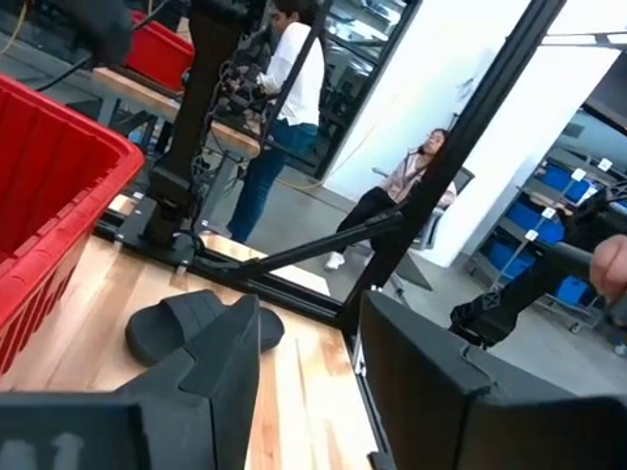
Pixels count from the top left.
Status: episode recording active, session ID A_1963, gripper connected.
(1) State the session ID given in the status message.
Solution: The session ID is A_1963.
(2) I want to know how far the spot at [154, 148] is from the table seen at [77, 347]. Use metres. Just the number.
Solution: 3.01
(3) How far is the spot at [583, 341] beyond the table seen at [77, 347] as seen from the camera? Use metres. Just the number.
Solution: 4.71
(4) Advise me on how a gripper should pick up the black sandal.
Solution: Grip it gently by the strap or across the sides of the sole, then lift it slowly so it doesn't slip.
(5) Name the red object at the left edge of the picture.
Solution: A red plastic bin.
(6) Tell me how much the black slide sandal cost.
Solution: I can't tell what the sandal cost from the photo.
